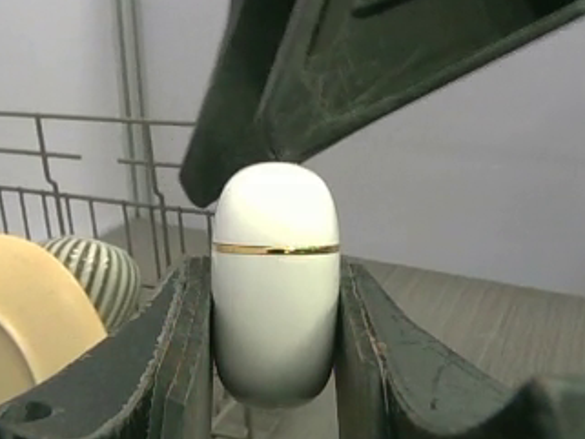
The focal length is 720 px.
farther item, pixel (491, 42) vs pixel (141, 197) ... Pixel (141, 197).
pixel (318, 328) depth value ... 121mm.
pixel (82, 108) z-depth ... 970mm.
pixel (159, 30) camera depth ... 1005mm.
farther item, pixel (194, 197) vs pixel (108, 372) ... Pixel (194, 197).
